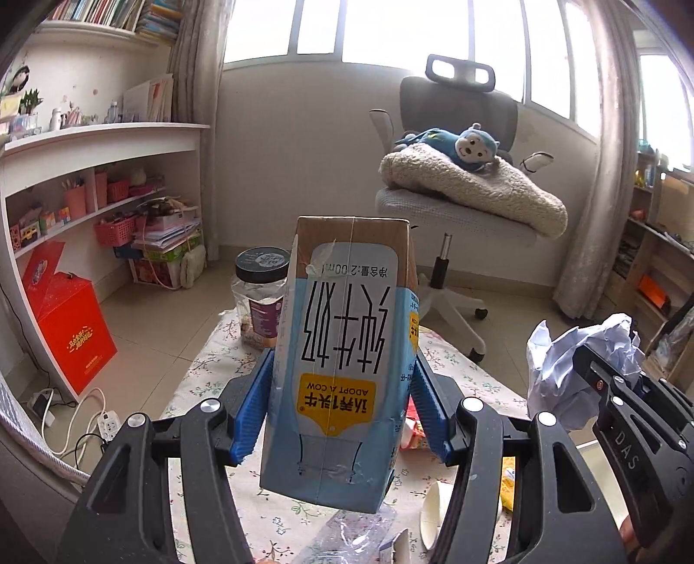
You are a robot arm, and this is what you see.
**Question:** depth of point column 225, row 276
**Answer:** Close to 125.1 cm.

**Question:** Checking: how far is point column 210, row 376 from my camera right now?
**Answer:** The camera is 39.3 cm from point column 210, row 376.

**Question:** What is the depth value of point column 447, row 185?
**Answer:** It's roughly 59.8 cm from the lens.

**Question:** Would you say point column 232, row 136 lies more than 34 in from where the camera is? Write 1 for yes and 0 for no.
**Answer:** 1

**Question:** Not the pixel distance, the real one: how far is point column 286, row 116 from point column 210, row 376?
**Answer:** About 114.7 cm, straight-line.

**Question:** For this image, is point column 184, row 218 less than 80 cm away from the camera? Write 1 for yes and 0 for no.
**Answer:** 0

